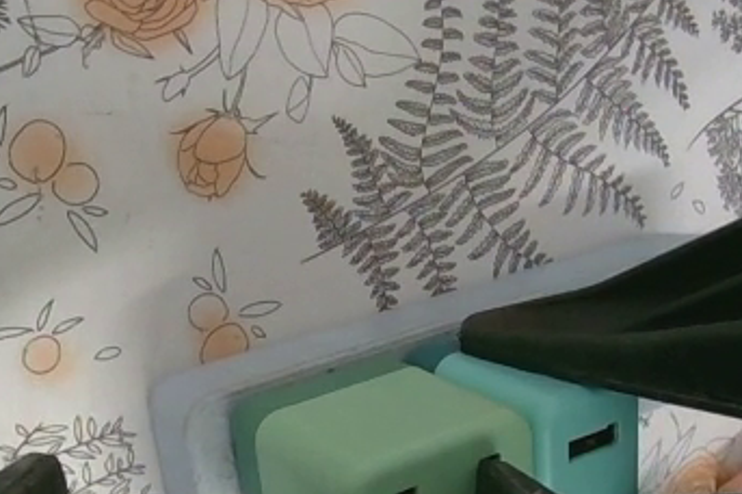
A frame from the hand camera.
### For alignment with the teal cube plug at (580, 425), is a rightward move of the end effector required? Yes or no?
yes

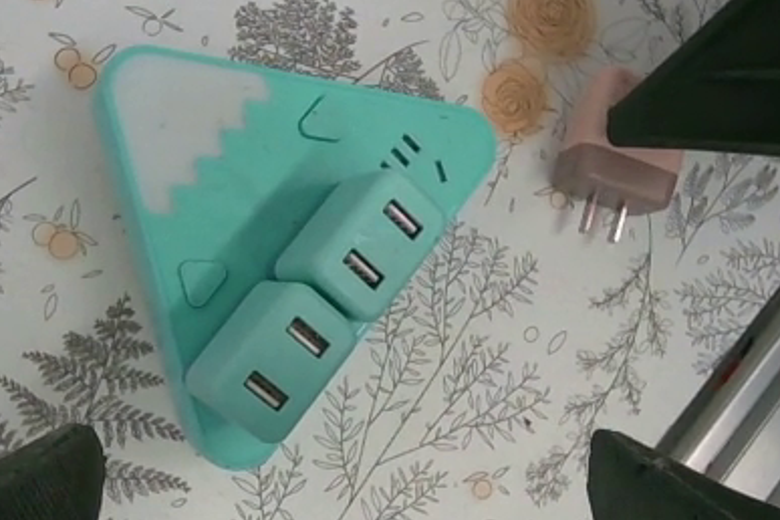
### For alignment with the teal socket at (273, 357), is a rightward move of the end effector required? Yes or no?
no

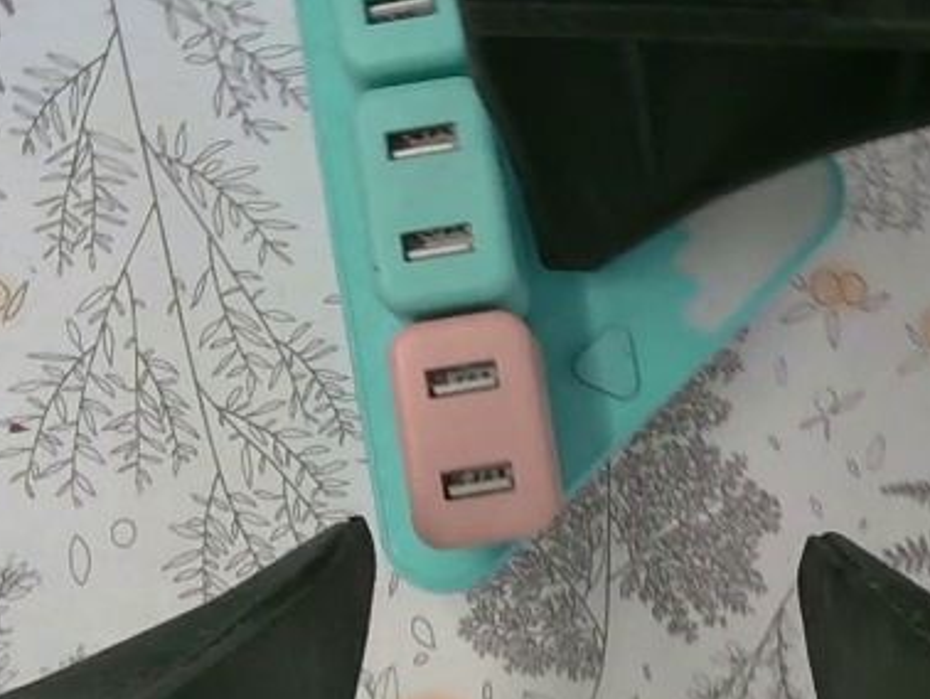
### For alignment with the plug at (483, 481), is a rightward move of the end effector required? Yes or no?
no

